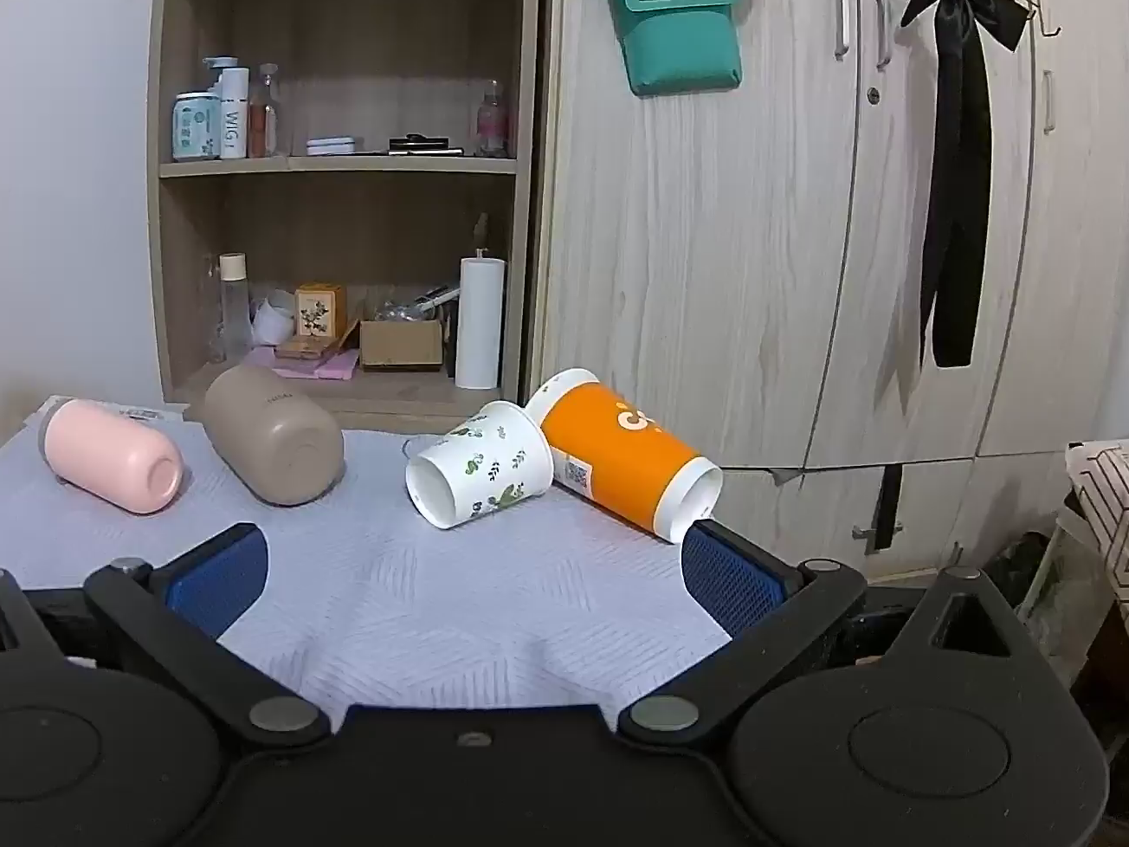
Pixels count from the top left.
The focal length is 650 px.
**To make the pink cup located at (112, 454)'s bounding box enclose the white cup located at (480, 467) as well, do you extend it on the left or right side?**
Right.

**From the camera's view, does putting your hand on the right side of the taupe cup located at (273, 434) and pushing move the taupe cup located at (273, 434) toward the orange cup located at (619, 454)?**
No.

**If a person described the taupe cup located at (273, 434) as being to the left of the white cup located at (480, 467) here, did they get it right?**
Yes.

